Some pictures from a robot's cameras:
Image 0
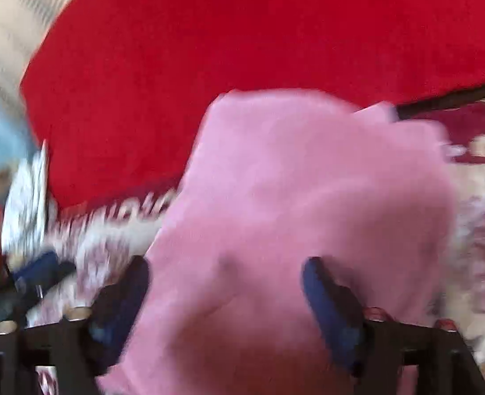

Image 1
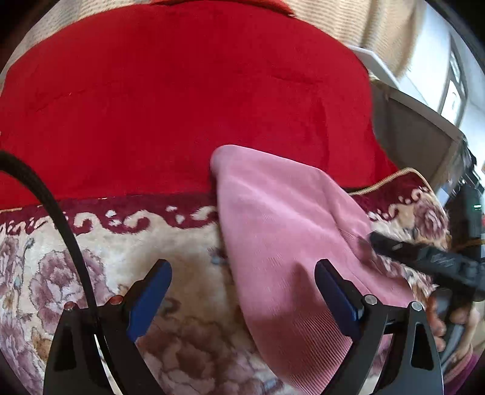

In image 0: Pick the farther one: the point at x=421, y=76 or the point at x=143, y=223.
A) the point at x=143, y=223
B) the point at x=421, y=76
A
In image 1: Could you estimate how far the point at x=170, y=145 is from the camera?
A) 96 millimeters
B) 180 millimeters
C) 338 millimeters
C
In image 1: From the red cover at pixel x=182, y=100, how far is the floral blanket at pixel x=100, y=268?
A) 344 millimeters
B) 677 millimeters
A
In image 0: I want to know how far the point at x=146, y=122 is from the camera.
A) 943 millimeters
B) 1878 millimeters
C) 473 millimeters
C
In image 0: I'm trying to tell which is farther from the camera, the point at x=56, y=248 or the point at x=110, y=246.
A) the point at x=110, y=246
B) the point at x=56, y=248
B
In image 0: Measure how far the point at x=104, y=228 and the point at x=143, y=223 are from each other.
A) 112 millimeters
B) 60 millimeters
A
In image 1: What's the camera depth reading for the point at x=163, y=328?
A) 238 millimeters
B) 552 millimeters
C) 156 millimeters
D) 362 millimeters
C
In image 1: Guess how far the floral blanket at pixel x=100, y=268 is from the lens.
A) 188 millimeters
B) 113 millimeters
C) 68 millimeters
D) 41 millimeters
A
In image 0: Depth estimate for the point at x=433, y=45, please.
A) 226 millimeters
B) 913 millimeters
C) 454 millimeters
A
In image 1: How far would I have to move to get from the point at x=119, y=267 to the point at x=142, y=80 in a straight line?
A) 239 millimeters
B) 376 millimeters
B
